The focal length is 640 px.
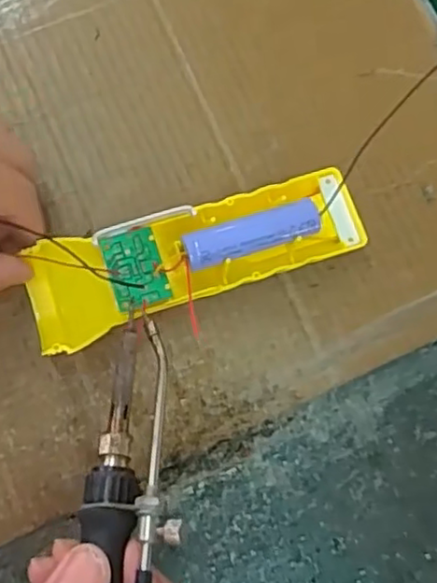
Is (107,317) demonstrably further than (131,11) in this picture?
No

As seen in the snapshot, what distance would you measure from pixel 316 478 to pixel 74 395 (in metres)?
0.12

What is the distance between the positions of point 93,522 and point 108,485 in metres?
0.01

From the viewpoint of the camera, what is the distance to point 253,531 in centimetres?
31.6

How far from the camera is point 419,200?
12.91 inches

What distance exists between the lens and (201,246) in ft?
0.94

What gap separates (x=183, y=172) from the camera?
0.32 meters

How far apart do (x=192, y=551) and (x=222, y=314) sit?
0.11m

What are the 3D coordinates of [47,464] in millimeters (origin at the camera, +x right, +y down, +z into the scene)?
(-81, 79, 303)

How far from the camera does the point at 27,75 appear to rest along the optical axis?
0.31 meters

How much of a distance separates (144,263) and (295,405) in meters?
0.10

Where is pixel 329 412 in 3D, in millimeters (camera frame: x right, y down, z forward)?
(52, 56, 322)

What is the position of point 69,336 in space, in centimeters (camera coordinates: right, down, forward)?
(-6.8, 2.0, 28.9)

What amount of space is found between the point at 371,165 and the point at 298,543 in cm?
18.4

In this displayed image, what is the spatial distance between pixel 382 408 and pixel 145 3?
9.45 inches

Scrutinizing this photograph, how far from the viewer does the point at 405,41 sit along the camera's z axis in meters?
0.33

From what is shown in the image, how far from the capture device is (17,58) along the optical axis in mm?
314

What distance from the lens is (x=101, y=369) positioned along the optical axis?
310 millimetres

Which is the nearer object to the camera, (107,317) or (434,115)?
(107,317)

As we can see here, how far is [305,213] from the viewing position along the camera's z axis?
0.29 m
